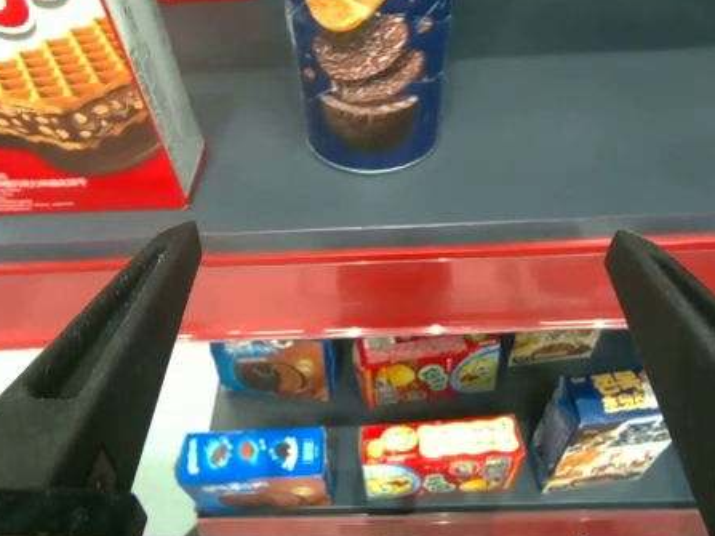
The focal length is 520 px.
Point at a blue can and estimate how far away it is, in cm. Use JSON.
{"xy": [370, 26], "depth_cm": 19.8}
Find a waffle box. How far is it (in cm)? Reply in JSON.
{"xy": [35, 85], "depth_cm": 19.4}
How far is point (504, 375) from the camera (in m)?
0.589
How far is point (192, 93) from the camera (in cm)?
29.8
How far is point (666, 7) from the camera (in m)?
0.332
